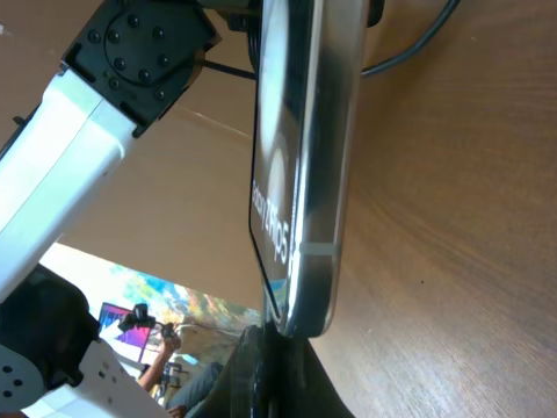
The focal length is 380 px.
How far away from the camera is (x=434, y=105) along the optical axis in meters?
0.51

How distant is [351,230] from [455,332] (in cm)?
29.7

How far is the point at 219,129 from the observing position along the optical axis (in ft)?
2.84

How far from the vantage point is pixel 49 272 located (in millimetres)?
333

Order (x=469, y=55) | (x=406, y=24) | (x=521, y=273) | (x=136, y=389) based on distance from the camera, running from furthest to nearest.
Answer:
(x=406, y=24)
(x=469, y=55)
(x=136, y=389)
(x=521, y=273)

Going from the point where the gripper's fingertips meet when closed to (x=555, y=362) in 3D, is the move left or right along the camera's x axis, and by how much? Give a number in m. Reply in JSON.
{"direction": "right", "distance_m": 0.187}

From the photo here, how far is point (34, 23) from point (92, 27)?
0.74m

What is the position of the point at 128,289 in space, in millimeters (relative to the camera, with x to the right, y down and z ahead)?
(-1145, 615, 2879)

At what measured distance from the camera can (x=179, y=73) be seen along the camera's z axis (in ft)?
0.73

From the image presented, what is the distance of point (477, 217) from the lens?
36.5cm

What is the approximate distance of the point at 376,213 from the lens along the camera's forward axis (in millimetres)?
560

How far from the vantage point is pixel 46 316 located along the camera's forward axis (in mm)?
303

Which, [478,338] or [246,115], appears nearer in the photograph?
[478,338]

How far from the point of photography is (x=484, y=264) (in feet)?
1.11

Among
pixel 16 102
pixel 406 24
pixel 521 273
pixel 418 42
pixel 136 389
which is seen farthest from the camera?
pixel 16 102

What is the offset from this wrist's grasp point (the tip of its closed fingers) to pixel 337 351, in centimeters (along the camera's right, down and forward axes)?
(8.2, 16.5, 43.3)

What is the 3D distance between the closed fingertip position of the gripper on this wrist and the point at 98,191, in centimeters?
20.5

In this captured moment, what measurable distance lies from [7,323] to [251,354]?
0.948 ft

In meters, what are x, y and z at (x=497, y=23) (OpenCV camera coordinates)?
(0.260, -0.220, 0.440)

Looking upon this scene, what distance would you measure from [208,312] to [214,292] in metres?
2.14

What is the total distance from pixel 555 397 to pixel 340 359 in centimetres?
29.5

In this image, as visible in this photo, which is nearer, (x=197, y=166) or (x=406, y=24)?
(x=406, y=24)

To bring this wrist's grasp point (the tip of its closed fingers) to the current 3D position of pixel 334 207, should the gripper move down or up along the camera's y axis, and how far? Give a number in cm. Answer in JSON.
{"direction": "up", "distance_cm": 3.5}

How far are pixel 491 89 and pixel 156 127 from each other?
26.73 inches

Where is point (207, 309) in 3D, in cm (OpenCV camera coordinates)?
(-56.2, 79.3, 298.3)

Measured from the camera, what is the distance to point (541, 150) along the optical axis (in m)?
0.32

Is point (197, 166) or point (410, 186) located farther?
point (197, 166)
